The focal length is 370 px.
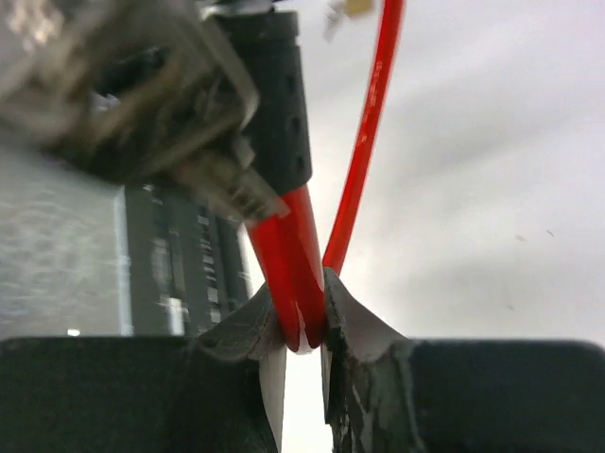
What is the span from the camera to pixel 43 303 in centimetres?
49.9

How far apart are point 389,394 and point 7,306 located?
25.82 inches

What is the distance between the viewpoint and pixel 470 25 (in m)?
0.394

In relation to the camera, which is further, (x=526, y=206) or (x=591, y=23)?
(x=591, y=23)

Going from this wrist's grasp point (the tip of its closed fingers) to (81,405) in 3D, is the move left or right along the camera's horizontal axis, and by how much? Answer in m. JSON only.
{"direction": "left", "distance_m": 0.018}

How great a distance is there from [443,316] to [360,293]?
7.8 centimetres

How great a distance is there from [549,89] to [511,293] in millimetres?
200

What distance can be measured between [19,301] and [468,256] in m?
0.588

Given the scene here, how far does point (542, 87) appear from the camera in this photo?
0.352m

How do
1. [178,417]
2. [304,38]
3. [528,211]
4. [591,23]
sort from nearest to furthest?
1. [178,417]
2. [528,211]
3. [591,23]
4. [304,38]

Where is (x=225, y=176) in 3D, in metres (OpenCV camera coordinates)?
(-0.010, -0.007, 0.047)

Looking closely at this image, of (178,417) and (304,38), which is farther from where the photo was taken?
(304,38)

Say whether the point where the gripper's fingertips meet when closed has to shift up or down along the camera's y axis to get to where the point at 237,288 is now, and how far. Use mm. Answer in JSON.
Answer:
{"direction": "down", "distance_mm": 45}

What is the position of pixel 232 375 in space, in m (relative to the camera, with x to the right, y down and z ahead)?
(-0.009, 0.018, 0.047)

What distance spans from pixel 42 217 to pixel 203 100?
634 millimetres

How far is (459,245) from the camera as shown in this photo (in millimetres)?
340

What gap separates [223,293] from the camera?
1.358ft

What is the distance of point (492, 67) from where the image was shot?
0.374 metres

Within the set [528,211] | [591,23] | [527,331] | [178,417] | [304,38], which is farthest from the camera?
[304,38]

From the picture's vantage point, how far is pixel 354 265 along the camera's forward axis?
1.211 feet

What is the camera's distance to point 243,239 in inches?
16.77

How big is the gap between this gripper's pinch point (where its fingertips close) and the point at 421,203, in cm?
24.6

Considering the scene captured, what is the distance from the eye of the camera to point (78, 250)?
1.648 ft

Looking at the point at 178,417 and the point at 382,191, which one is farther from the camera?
the point at 382,191

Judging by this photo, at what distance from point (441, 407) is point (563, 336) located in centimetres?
33.7

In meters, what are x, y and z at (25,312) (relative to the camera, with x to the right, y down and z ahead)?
(-0.390, 0.114, 0.508)

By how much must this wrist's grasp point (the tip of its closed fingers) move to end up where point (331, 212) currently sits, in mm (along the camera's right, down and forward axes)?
(28, -38, 243)
